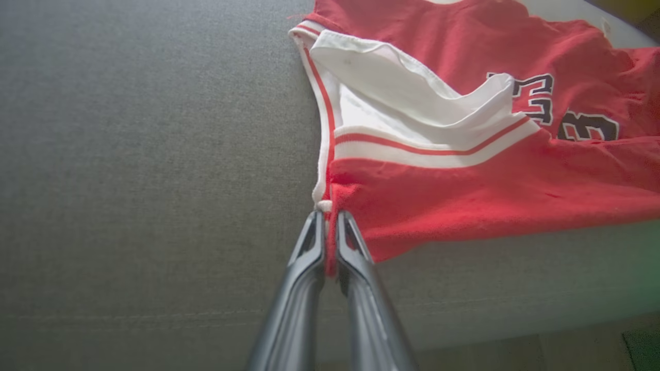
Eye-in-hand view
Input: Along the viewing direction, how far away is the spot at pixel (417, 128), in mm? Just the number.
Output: 151
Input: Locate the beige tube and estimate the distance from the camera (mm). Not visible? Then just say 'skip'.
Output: skip
